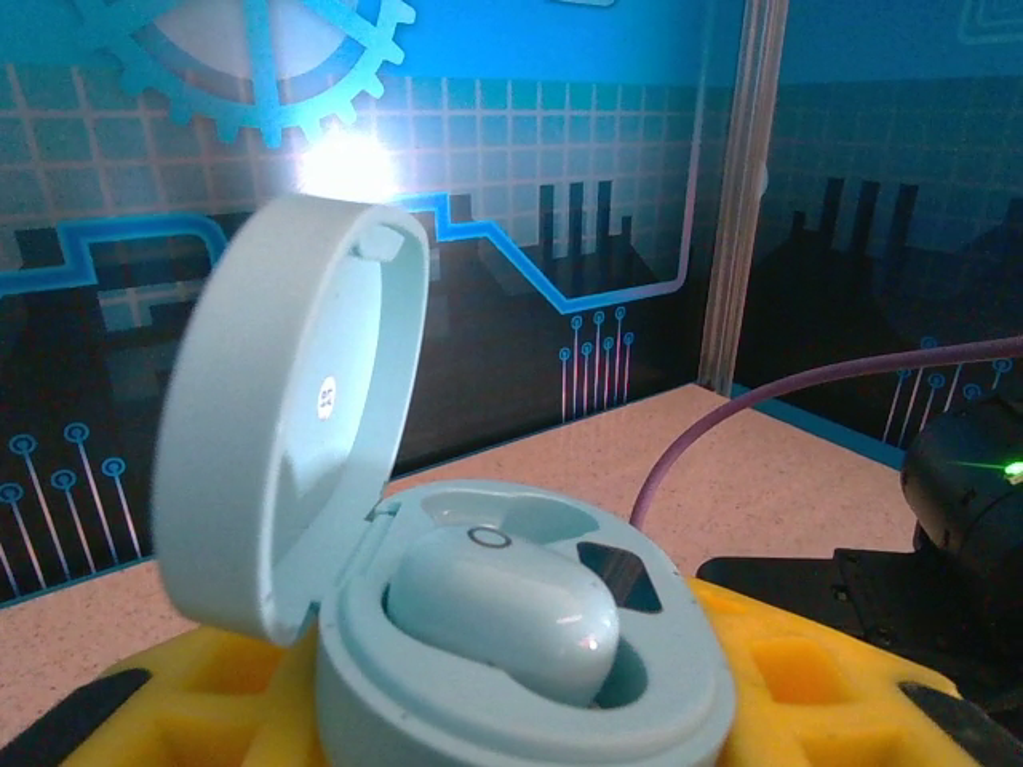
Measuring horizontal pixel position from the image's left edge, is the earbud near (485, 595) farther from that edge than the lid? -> yes
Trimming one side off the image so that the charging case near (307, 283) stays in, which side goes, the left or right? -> right
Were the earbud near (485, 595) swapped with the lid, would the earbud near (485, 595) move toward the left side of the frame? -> yes
